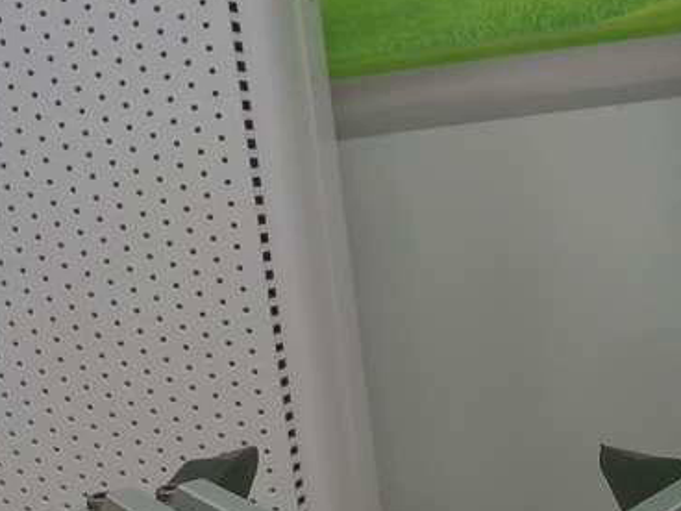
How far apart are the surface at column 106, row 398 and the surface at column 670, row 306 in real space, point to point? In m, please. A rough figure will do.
0.79 m.
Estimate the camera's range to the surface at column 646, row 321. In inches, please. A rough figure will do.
40 in.
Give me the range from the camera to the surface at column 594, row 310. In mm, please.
1034 mm.
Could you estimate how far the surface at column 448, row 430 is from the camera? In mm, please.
1088 mm.
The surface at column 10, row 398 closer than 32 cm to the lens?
No.
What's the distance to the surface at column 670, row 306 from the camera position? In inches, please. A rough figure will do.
40 in.
